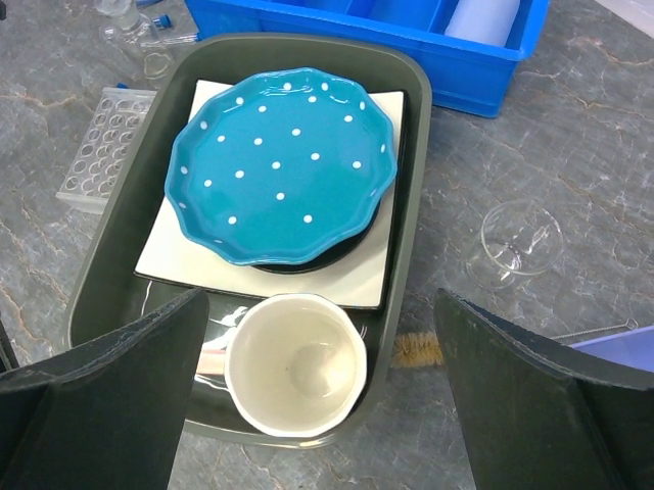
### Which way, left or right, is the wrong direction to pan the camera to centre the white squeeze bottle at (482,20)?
left

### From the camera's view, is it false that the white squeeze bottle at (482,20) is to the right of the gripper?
no

